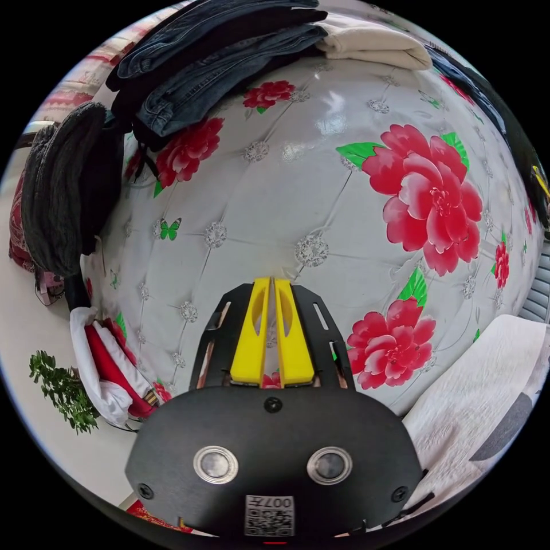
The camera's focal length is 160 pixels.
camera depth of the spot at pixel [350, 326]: 17.4 cm
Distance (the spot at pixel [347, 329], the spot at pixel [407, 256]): 11.1 cm
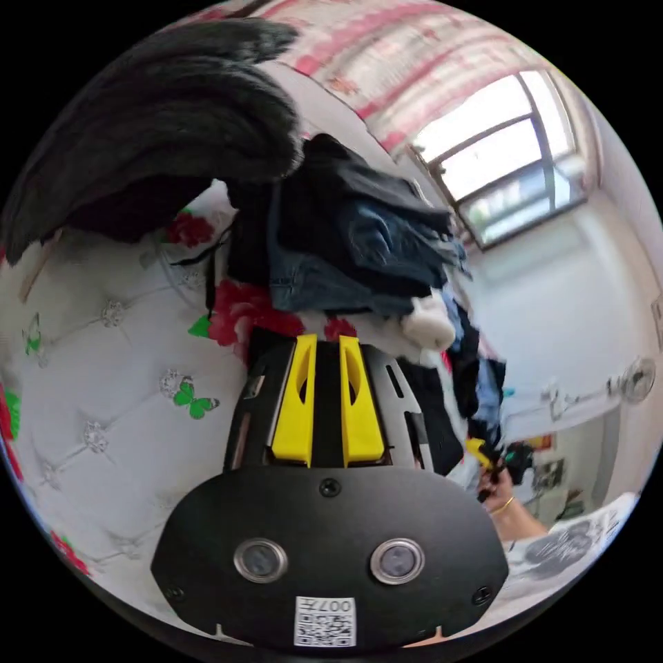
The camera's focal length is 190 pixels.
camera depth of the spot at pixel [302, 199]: 19.6 cm
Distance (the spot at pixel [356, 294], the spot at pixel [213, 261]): 24.5 cm
